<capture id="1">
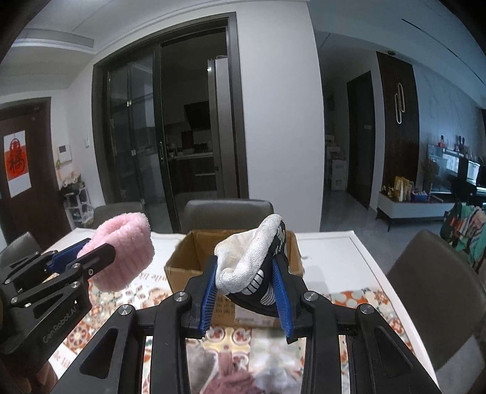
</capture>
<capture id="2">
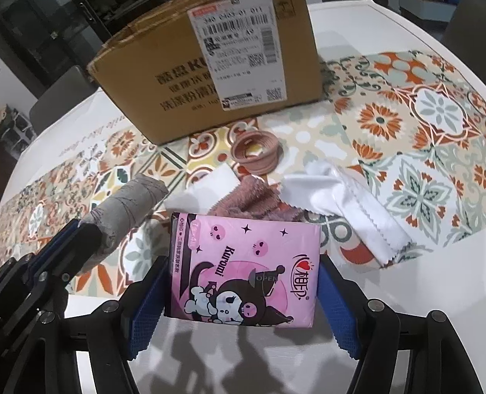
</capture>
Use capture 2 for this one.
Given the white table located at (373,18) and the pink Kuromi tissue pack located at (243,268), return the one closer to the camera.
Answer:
pink Kuromi tissue pack
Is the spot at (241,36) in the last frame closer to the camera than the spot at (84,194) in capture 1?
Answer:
Yes.
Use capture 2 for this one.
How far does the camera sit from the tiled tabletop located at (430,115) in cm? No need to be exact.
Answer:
20
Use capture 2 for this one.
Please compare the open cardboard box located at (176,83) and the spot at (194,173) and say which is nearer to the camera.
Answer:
open cardboard box located at (176,83)
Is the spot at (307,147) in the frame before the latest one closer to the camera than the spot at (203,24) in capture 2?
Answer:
No.
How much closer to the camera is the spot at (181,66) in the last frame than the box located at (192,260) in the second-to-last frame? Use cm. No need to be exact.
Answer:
21
